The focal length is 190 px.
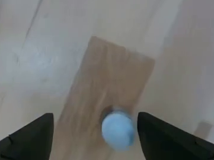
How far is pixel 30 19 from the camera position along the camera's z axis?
0.417 ft

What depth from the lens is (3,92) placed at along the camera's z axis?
0.13 m

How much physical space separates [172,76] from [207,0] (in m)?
0.05

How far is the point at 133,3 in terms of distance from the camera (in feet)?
0.42

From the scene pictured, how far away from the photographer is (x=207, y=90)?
0.13 metres

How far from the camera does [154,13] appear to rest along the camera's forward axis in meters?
0.13

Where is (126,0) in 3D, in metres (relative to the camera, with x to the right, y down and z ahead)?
(0.012, -0.051, 0.129)

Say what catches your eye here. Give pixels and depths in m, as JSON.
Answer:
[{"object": "pale-capped food coloring bottle", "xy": [117, 130], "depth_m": 0.109}]

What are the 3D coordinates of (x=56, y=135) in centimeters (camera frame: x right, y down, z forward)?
(-3.6, 4.0, 13.2)

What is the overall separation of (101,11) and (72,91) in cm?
5.7

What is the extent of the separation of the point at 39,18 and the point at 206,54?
11.2cm

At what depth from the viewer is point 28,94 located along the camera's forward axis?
13.0cm

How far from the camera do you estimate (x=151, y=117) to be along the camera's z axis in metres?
0.10

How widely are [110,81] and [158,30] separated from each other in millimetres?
45

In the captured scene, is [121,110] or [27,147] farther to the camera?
[121,110]

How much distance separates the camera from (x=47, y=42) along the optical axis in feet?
0.42

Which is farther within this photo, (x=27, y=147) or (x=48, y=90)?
(x=48, y=90)
